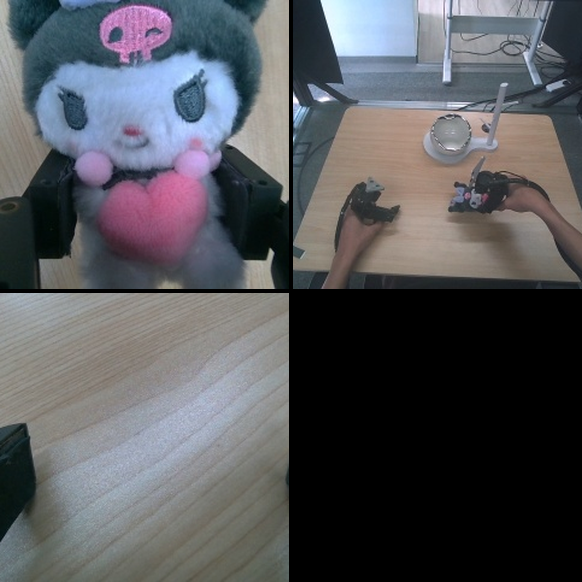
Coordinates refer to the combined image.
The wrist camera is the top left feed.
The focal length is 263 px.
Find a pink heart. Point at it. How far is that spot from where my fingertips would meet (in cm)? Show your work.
Where the fingertips would meet: at (139, 159), depth: about 11.2 cm
Pink heart: at (153, 217), depth: about 6.8 cm
Ahead = object depth - fingertip depth = 6.8 - 11.2 = -4.4 cm
Right of the fingertips: about 0.0 cm
Down from the fingertips: about 1.3 cm
Total distance = sqrt(ahead^2 + right^2 + down^2) = sqrt((-4.4)^2 + 0.0^2 + 1.3^2) = 4.6 cm
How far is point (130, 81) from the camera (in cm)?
7.0
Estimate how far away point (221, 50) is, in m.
0.069
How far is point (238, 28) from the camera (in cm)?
6.8
